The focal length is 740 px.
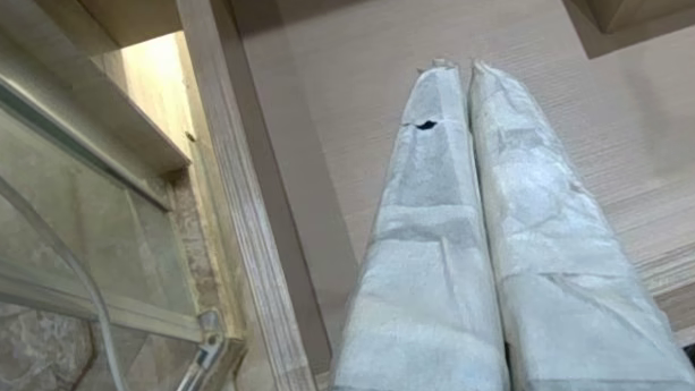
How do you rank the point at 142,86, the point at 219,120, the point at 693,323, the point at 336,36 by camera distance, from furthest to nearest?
the point at 142,86 > the point at 336,36 > the point at 219,120 > the point at 693,323

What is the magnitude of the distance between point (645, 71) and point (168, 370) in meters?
0.487

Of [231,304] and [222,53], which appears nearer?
[222,53]

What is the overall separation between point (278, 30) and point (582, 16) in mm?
219

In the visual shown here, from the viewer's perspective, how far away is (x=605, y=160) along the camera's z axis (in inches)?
18.95

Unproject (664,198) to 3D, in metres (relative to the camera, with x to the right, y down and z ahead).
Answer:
(0.207, 0.003, 0.470)

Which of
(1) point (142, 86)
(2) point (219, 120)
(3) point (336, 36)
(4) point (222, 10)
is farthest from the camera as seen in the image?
(1) point (142, 86)

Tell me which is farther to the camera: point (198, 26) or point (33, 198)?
point (33, 198)

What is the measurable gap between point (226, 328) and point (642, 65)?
0.434 meters

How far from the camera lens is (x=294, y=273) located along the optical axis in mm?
410

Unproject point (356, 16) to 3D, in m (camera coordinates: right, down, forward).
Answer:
(0.006, -0.129, 0.526)

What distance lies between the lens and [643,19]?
499 mm

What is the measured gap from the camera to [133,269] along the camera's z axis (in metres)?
0.579

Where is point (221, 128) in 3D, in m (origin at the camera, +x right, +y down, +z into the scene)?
(-0.065, -0.035, 0.383)

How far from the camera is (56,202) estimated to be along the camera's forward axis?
0.479 metres

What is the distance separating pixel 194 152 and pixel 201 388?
0.231m

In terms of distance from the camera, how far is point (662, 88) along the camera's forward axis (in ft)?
1.612

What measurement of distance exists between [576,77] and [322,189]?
0.192 m

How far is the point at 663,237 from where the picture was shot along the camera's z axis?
0.463m

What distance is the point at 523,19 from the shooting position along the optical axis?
0.514m

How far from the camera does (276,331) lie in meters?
0.364

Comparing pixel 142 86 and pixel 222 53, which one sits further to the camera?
pixel 142 86

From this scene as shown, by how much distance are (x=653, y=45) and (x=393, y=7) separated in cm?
18.7
